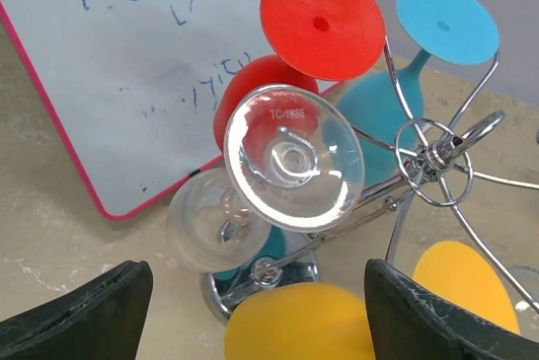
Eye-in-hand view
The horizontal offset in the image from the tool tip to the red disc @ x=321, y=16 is 3.2 centimeters to the right.
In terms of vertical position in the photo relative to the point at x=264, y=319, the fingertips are further up.
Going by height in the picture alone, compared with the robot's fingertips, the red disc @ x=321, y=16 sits higher.
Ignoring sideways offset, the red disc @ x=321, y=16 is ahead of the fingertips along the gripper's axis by 16.0 centimeters.
